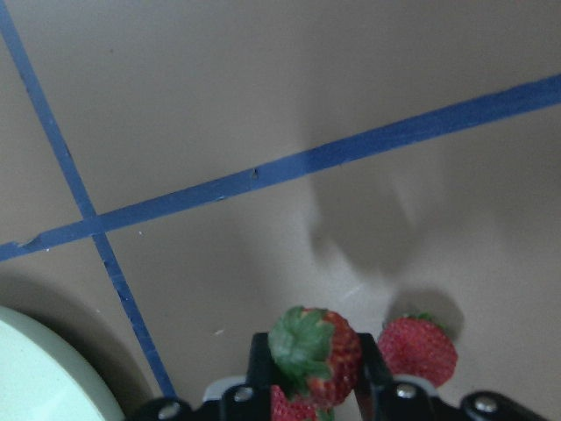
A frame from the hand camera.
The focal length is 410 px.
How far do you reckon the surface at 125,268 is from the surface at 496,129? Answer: 0.189 metres
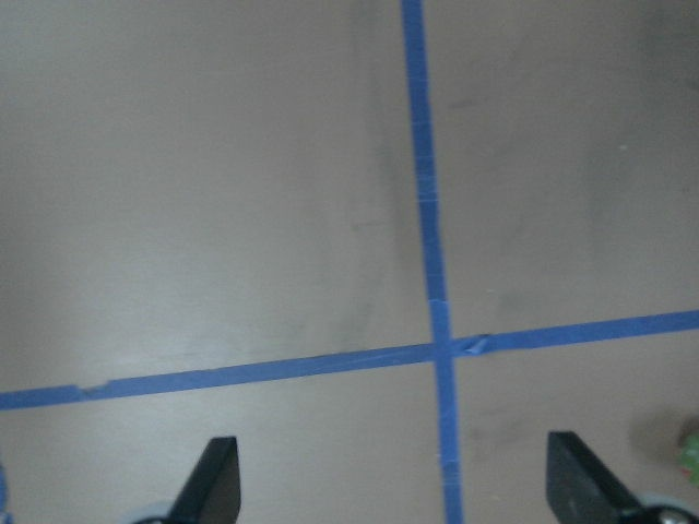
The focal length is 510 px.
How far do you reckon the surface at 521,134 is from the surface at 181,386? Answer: 0.212 metres
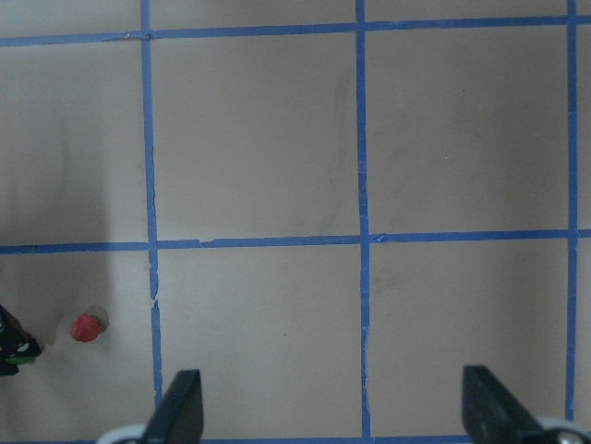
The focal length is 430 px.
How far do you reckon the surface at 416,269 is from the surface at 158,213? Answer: 0.302 metres
